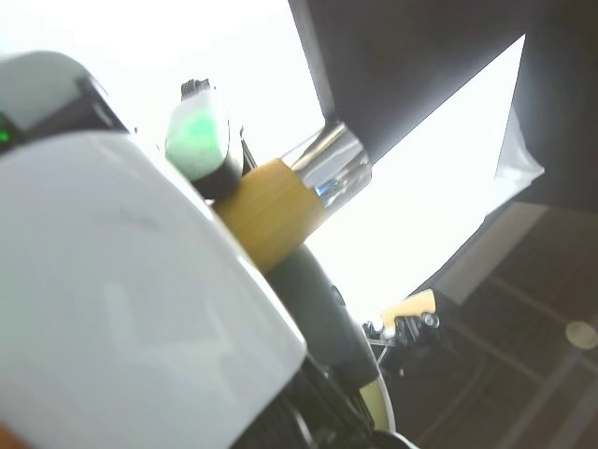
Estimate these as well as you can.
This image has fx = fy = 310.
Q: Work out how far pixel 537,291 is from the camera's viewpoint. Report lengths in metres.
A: 2.067 m.
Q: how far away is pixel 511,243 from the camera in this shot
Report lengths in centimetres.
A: 210.3 cm.
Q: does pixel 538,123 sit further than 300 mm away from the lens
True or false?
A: True.
